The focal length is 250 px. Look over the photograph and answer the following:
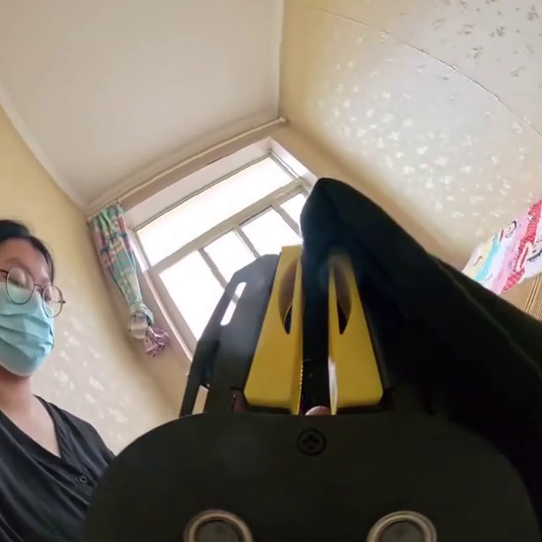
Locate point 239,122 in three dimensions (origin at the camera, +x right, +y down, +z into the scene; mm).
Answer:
(-490, -2045, 3078)

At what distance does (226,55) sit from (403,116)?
209.9cm

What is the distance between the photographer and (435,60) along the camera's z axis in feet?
3.813

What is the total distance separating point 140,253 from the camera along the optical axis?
9.093 feet

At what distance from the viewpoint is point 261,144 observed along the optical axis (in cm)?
321.1

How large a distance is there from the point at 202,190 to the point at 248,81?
1.562 meters

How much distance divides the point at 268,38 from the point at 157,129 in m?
1.754

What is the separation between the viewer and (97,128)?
79.33 inches

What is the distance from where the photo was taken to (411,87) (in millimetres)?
1493

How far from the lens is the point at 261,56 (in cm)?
239.0

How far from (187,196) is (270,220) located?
1169 millimetres

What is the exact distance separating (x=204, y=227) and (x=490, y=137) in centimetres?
303.4

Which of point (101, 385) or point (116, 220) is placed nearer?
point (101, 385)

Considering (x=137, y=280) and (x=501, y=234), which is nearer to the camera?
(x=501, y=234)

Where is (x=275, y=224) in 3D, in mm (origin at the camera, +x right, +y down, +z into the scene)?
(48, -557, 2966)

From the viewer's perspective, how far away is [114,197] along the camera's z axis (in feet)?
8.820

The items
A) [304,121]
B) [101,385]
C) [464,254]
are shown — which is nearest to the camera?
[101,385]

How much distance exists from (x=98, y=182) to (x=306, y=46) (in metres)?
2.893

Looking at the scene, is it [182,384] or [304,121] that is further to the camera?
[304,121]

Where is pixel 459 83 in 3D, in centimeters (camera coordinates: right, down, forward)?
(134.2, -136.8, 112.4)

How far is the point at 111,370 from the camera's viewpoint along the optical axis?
1.604 meters

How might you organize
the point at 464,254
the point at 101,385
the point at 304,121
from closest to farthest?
the point at 101,385
the point at 464,254
the point at 304,121

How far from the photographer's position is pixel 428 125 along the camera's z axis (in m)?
1.583
